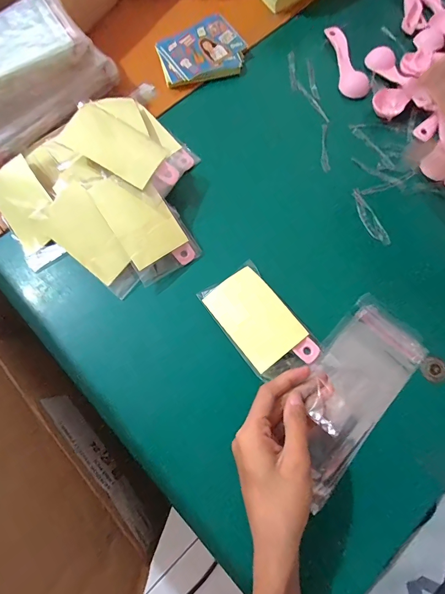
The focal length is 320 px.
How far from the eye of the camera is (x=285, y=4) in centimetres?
41.5

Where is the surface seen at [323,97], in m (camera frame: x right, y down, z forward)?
(0.125, -0.246, 0.396)

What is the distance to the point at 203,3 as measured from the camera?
0.428m

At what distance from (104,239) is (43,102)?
0.163 meters

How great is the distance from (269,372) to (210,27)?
424mm

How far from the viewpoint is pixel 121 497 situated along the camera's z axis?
326 mm

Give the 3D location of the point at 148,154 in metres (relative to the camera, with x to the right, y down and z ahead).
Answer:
(-0.076, -0.146, 0.328)

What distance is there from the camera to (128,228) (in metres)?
0.319

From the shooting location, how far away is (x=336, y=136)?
0.380 metres

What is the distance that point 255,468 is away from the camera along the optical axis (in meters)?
0.231

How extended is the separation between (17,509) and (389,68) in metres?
0.587

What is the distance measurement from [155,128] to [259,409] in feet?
1.053

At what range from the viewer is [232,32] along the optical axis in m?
0.400

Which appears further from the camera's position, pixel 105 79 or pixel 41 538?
pixel 105 79

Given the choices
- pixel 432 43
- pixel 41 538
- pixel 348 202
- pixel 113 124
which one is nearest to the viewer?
pixel 41 538

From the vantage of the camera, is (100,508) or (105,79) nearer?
(100,508)

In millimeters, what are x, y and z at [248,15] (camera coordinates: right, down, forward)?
(35, -377, 429)

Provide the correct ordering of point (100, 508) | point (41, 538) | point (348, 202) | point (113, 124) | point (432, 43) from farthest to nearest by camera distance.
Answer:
1. point (432, 43)
2. point (348, 202)
3. point (113, 124)
4. point (100, 508)
5. point (41, 538)

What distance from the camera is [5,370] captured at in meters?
0.321

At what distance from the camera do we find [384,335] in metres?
0.319

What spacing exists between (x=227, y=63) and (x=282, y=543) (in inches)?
19.00

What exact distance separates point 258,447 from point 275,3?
1.730 ft

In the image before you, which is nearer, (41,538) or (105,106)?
(41,538)
